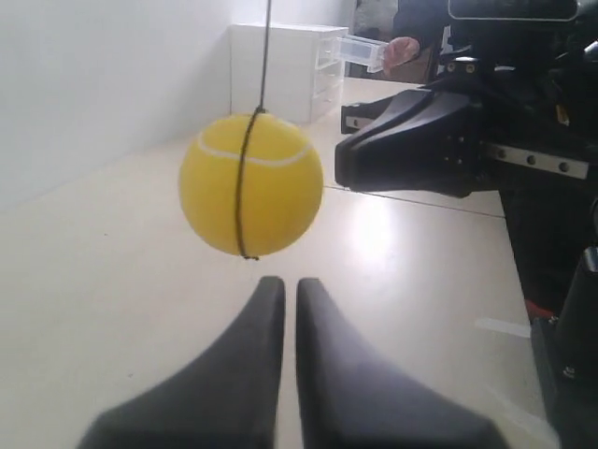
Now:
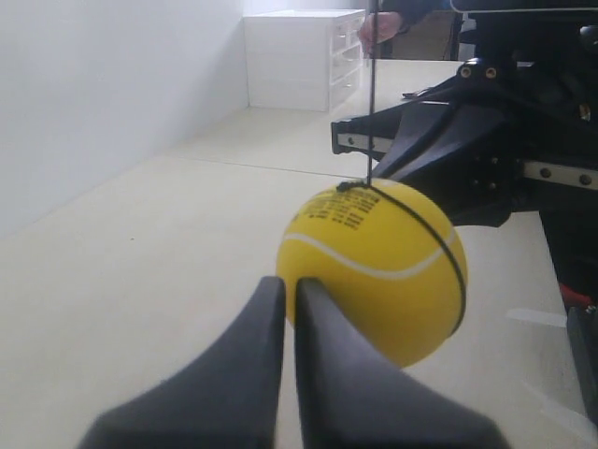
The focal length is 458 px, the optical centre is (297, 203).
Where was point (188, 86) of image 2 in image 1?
[171, 88]
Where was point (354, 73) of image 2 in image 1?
[335, 88]
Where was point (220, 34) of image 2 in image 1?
[207, 39]
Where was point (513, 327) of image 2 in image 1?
[481, 336]
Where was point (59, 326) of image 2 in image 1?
[27, 317]
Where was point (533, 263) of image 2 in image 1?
[501, 276]
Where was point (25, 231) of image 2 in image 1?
out of view
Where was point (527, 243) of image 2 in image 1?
[496, 258]
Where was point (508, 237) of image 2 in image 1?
[478, 251]
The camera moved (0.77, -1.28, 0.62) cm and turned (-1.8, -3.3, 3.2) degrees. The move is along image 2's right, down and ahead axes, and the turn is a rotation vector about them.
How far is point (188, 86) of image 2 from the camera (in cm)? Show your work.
In image 1: (171, 88)
Lens distortion: small
Corrected for the turn = (171, 88) rotated by (1.8, 3.3, -3.2) degrees = (192, 81)
Disparity in y = 81 − 86 = -5 px, too small to triangulate
Depth ≈ 94.9 cm
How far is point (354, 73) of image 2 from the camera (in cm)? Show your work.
In image 1: (335, 88)
Lens distortion: small
Corrected for the turn = (335, 88) rotated by (1.8, 3.3, -3.2) degrees = (355, 69)
Disparity in y = 69 − 73 = -4 px, too small to triangulate
Depth ≈ 124.1 cm
